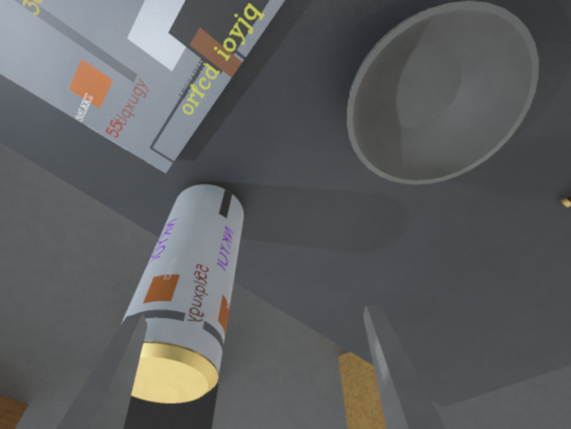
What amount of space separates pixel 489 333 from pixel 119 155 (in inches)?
15.86

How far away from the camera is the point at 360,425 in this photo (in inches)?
67.63

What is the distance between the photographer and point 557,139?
0.739ft

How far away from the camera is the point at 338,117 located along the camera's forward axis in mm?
215

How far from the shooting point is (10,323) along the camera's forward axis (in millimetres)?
1869

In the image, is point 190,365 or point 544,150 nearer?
point 190,365

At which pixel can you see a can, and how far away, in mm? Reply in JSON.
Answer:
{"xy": [187, 296], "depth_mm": 164}

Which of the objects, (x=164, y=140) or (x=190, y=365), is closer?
(x=190, y=365)

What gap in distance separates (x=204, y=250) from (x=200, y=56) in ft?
0.345

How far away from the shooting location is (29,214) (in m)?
1.384

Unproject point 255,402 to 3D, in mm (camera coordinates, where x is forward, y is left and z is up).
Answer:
(2487, 229, -1408)

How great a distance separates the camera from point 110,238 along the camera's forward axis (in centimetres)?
146.5

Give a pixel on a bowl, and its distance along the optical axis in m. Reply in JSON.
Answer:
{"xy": [442, 92], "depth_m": 0.202}

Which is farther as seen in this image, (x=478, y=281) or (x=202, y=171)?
(x=478, y=281)

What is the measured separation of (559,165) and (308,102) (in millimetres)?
185

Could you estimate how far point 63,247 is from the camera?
1499 millimetres

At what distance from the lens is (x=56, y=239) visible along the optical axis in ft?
4.829

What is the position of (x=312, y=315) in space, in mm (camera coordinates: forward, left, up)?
(346, -28, -104)

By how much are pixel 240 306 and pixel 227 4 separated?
67.86 inches
